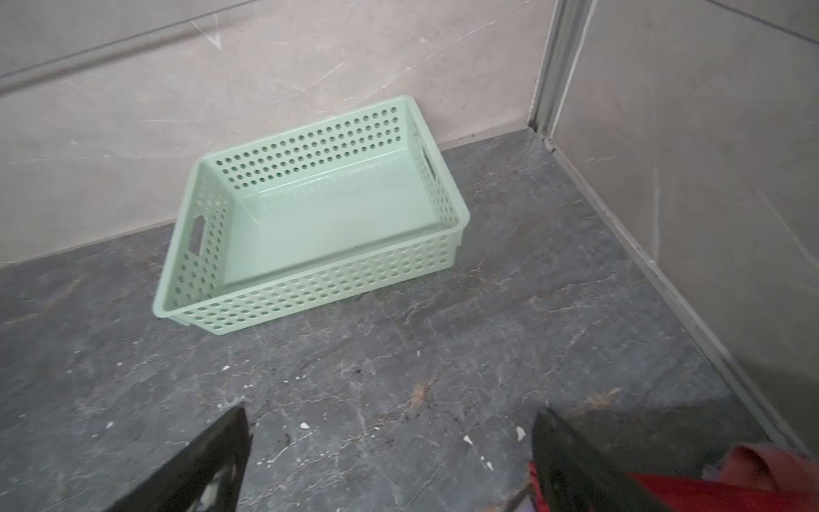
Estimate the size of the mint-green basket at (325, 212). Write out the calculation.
True span ≈ 33.7 cm
Edge pixels: (166, 258), (450, 174)
Span in the image = sqrt((450 - 166)^2 + (258 - 174)^2) = 296 px
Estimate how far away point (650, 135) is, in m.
0.33
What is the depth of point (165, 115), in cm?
37.5
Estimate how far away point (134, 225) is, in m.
0.49
